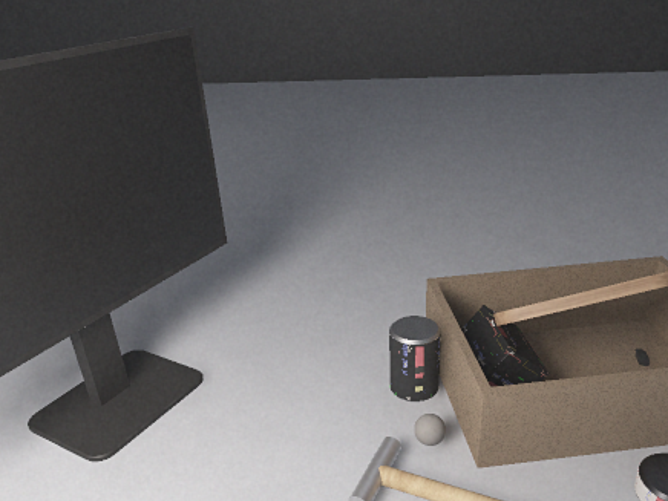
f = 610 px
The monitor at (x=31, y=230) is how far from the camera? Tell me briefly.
Measured from the camera, the monitor at (x=31, y=230) is 760 mm away.
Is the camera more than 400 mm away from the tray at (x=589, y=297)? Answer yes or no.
Yes.
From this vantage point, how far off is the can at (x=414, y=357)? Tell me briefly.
From where the picture was taken, the can at (x=414, y=357) is about 852 mm away.
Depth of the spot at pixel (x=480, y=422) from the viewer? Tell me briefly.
The spot at pixel (x=480, y=422) has a depth from the camera of 737 mm.
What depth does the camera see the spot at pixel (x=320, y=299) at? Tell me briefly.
In camera coordinates, the spot at pixel (x=320, y=299) has a depth of 1184 mm.
